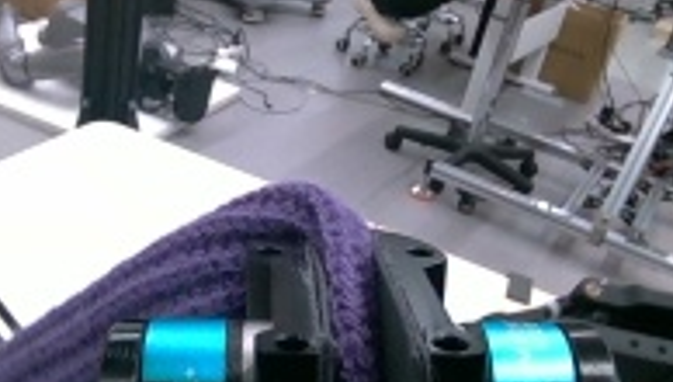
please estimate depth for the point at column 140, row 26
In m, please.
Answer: 1.46 meters.
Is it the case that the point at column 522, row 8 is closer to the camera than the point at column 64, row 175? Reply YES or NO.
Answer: NO.
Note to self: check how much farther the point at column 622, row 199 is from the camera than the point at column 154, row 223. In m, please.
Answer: 1.54 meters.
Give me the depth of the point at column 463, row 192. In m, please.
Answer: 2.32 meters.
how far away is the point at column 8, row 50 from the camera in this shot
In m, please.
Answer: 2.24 meters.
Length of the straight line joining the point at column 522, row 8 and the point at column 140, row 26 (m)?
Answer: 1.37 meters.
